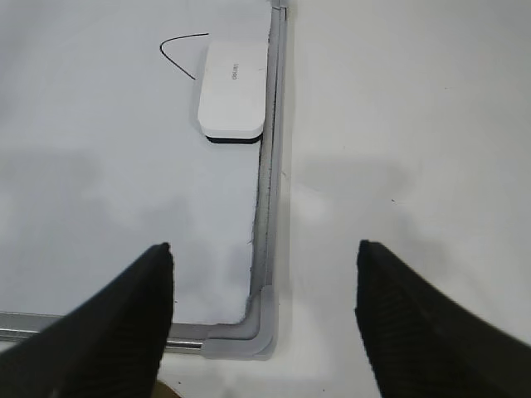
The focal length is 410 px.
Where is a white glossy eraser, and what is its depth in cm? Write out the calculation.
Location: (231, 115)
Edge pixels: (201, 90), (264, 93)
Apparent span = sqrt((264 - 201)^2 + (93 - 90)^2) = 63 px
Actual span ≈ 5.9 cm
Depth = focal length * actual span / apparent span = 410 * 5.9 / 63 = 38.4 cm
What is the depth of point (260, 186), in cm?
35.8
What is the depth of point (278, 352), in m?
0.289
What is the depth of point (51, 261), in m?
0.312
